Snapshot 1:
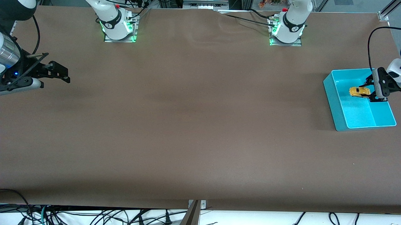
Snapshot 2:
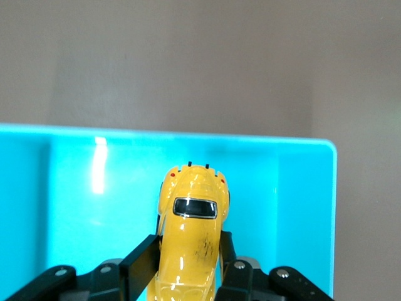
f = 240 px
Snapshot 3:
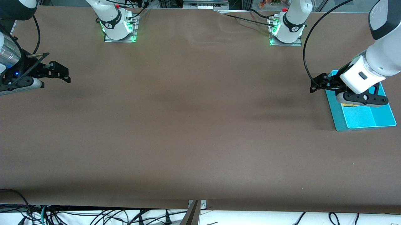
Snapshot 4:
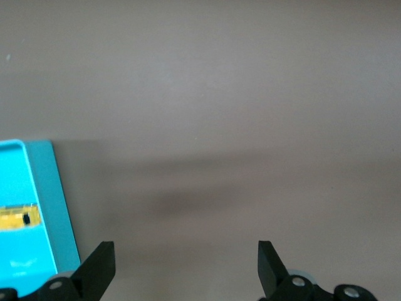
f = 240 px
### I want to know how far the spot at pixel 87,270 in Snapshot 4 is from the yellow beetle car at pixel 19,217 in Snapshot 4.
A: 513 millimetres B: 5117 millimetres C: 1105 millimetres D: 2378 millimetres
A: 513 millimetres

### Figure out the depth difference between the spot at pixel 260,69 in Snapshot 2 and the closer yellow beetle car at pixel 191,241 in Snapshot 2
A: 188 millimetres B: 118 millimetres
A: 188 millimetres

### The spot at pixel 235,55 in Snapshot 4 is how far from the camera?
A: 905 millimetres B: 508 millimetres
B: 508 millimetres

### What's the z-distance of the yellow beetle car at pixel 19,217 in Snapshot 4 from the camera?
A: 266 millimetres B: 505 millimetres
B: 505 millimetres

